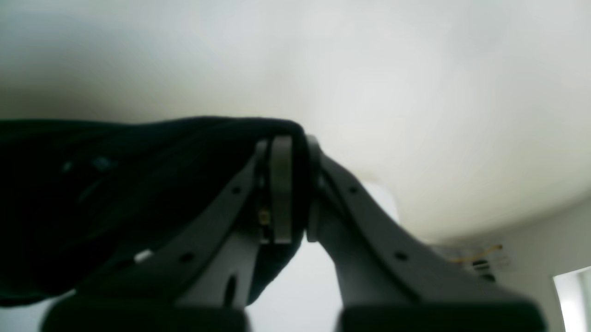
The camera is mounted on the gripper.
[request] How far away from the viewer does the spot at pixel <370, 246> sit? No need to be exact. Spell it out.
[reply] Six centimetres.
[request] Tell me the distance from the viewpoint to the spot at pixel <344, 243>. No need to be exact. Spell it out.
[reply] Eight centimetres.
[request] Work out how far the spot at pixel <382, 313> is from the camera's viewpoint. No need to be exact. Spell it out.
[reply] Four centimetres.
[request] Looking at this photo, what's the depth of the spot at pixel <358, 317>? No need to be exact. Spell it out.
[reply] Four centimetres.
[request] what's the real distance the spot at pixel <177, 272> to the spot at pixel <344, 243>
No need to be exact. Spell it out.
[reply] Five centimetres.
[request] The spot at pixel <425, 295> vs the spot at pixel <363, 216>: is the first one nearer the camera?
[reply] Yes.
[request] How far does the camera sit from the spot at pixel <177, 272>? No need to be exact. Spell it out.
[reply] Five centimetres.
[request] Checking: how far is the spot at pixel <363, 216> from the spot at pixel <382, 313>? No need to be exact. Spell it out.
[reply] Three centimetres.
